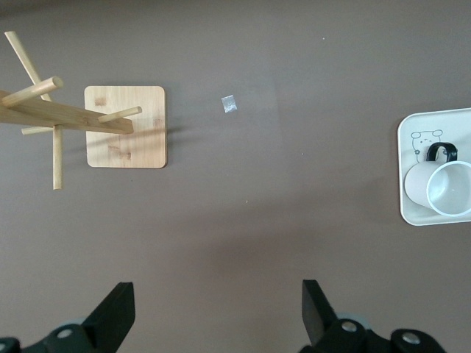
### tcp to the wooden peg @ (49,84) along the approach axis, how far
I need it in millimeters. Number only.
84

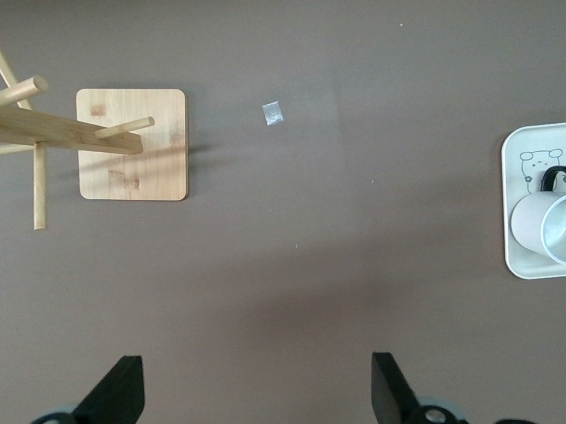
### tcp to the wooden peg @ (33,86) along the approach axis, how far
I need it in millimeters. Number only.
83

